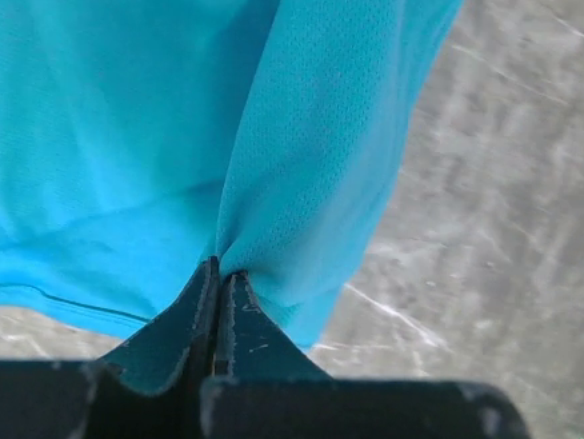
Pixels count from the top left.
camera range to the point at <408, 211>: 22.3 cm.
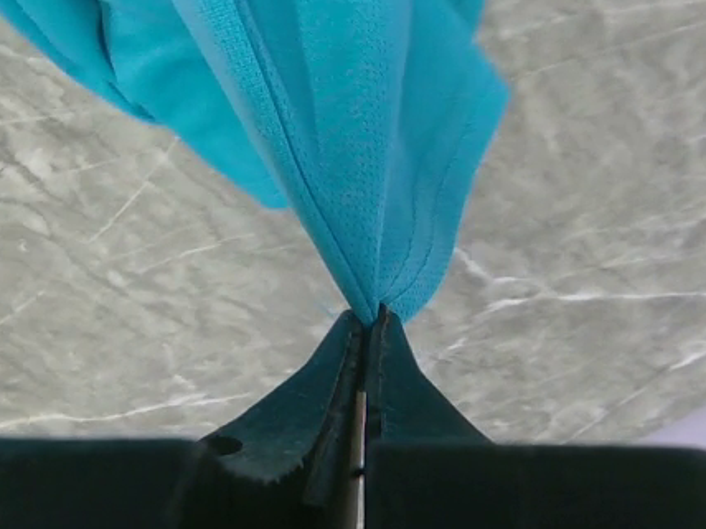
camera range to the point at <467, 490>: 3.2 cm.
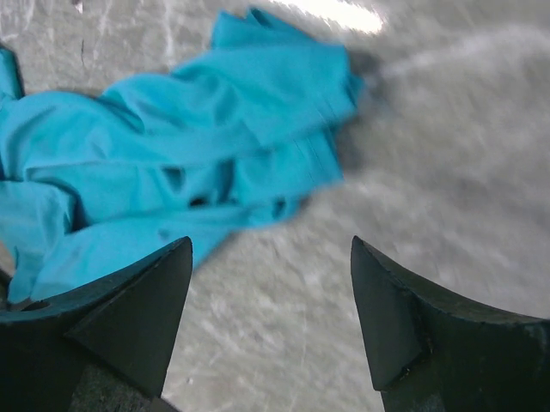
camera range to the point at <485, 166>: 18.0 cm.
